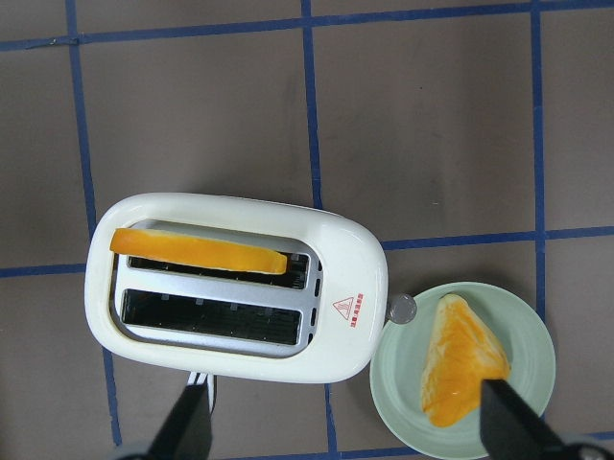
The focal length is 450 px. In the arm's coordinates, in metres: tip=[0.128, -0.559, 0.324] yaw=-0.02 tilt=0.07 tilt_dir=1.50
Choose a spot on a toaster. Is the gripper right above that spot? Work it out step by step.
Toaster: at (348, 256)
Where the gripper would land: (325, 300)
Error right in the image: about 0.017 m
Error up in the image: about 0.031 m
Image right, in the arm's axes = (cos(yaw), sin(yaw)) = (cos(-0.02), sin(-0.02)) = (1.000, -0.020)
Image up, in the arm's axes = (-sin(yaw), cos(yaw)) = (0.020, 1.000)
Move = error right * image right + error up * image up = 0.017 * (1.000, -0.020) + 0.031 * (0.020, 1.000) = (0.018, 0.031) m
Target = tip + move = (0.128, -0.559) + (0.018, 0.031) = (0.146, -0.528) m
Length of the move = sqrt(0.018^2 + 0.031^2) = 0.036 m
Lined up (within 0.02 m)? 0.036 >= 0.02, so no
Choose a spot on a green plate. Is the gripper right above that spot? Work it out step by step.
Green plate: at (384, 383)
Where the gripper would land: (325, 300)
Error right in the image: about 0.067 m
Error up in the image: about -0.128 m
Image right, in the arm's axes = (cos(yaw), sin(yaw)) = (cos(-0.02), sin(-0.02)) = (1.000, -0.020)
Image up, in the arm's axes = (-sin(yaw), cos(yaw)) = (0.020, 1.000)
Move = error right * image right + error up * image up = 0.067 * (1.000, -0.020) + (-0.128) * (0.020, 1.000) = (0.064, -0.129) m
Target = tip + move = (0.128, -0.559) + (0.064, -0.129) = (0.192, -0.688) m
Length of the move = sqrt(0.064^2 + (-0.129)^2) = 0.144 m
Lined up (within 0.02 m)? 0.144 >= 0.02, so no
